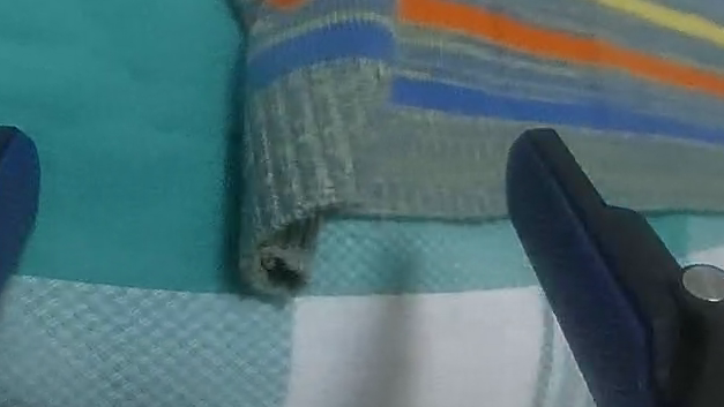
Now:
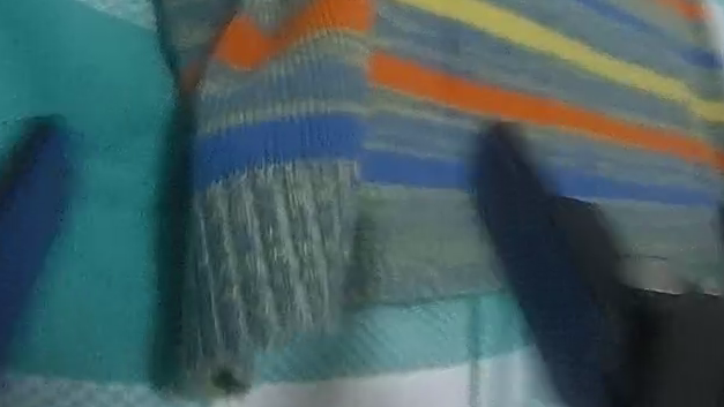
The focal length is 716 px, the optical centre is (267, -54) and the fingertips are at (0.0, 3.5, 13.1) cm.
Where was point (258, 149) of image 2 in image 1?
[289, 59]
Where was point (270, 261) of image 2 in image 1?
[297, 145]
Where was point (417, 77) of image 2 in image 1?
[456, 15]
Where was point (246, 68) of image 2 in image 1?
[290, 6]
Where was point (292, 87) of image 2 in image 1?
[319, 6]
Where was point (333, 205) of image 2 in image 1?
[355, 96]
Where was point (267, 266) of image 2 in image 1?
[294, 150]
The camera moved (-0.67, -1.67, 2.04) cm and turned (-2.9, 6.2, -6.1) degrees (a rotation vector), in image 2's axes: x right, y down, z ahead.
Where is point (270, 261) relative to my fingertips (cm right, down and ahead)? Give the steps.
Match in image 1: (297, 145)
Lens distortion: too large to triangulate
Depth ≈ 11.5 cm
Right of the camera ≈ 0.1 cm
Down from the camera ≈ 5.4 cm
From the fingertips = (right, down, depth) - fingertips = (0.1, 5.4, 11.5) - (0.0, 3.5, 13.1) = (0.1, 1.9, -1.6) cm
Would closing now pinch that exact spot? maybe
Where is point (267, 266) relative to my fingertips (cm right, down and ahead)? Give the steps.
Match in image 1: (294, 150)
Lens distortion: too large to triangulate
Depth ≈ 11.4 cm
Right of the camera ≈ 0.0 cm
Down from the camera ≈ 5.5 cm
From the fingertips = (right, down, depth) - fingertips = (0.0, 5.5, 11.4) - (0.0, 3.5, 13.1) = (0.0, 2.0, -1.7) cm
Would closing now pinch that exact spot? maybe
